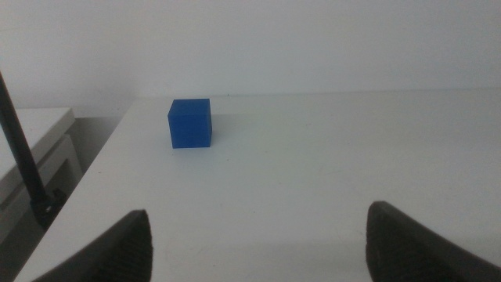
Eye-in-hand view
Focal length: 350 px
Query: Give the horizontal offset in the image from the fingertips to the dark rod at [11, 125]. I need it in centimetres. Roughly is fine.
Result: left by 29
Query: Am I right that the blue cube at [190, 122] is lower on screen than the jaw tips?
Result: no
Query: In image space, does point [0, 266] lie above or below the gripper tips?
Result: below
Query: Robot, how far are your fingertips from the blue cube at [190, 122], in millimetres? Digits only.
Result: 367
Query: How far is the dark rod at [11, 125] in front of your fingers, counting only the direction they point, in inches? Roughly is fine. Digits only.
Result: 12
